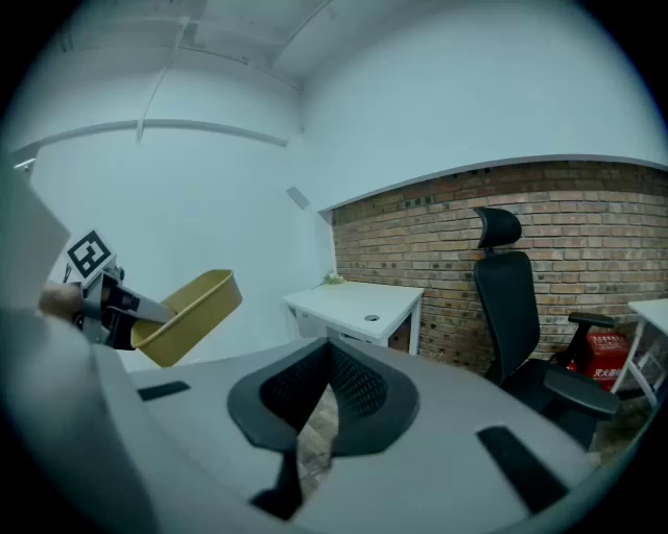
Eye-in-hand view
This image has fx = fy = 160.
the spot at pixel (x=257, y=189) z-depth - 1126 mm
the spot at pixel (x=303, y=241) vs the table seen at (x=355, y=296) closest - the table seen at (x=355, y=296)
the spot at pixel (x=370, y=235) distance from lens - 1197 mm
